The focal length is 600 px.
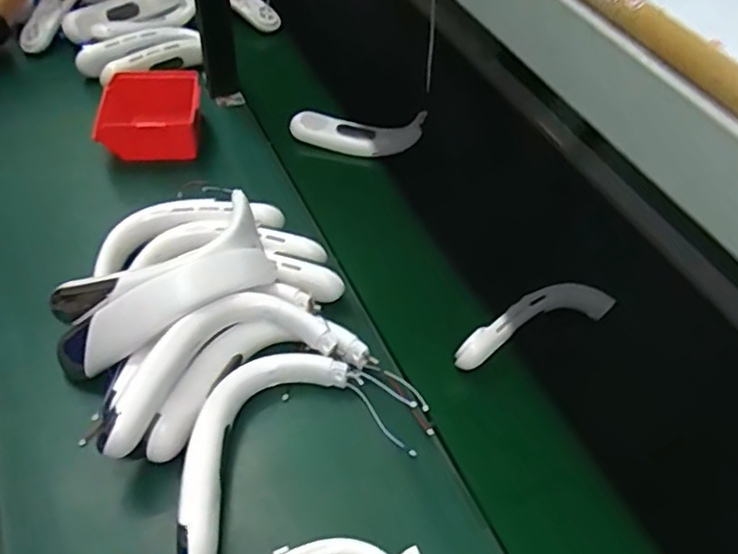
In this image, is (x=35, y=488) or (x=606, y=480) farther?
(x=606, y=480)

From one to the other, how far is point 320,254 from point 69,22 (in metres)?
0.606

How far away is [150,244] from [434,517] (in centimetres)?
41.8

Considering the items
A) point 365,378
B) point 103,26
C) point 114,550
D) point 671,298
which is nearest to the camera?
point 114,550

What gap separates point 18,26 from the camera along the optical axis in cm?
96.3

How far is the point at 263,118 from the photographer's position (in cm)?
90.0

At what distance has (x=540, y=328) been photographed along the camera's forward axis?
878 mm

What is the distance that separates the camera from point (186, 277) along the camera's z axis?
555mm

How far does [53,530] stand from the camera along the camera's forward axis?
52.9 centimetres

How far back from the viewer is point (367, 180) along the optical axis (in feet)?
2.928

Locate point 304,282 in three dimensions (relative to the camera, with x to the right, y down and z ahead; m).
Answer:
(-0.071, 0.006, 0.658)

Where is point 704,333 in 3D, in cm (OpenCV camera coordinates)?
(46.3, 7.8, 82.6)

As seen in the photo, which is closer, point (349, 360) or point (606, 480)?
point (349, 360)

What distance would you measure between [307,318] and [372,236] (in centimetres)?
36.0

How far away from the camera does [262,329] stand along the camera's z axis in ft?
2.028

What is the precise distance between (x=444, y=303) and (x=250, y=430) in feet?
1.396

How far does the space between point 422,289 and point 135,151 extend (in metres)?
0.456

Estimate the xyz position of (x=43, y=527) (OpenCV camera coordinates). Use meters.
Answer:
(-0.289, 0.223, 0.532)

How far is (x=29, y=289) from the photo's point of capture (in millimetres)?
815

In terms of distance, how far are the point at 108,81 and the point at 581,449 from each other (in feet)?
2.798

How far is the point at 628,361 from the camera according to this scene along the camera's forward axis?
33.96 inches

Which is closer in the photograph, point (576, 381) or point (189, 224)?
point (189, 224)

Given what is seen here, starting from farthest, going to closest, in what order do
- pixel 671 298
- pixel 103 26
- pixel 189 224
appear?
pixel 103 26 → pixel 671 298 → pixel 189 224
